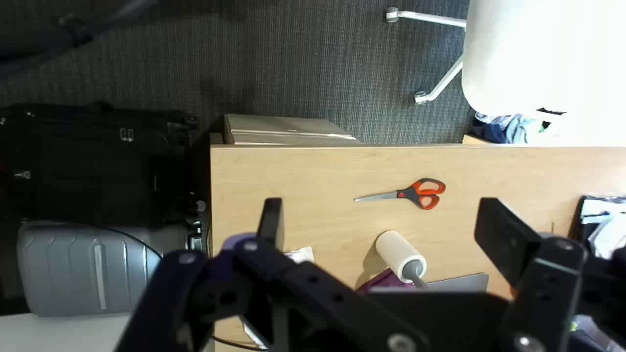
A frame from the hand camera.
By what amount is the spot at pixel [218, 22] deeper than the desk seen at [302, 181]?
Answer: Just about 0.55 m.
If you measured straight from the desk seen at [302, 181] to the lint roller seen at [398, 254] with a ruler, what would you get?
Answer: They're about 0.25 m apart.
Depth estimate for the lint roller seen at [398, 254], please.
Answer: I'd estimate 0.73 m.
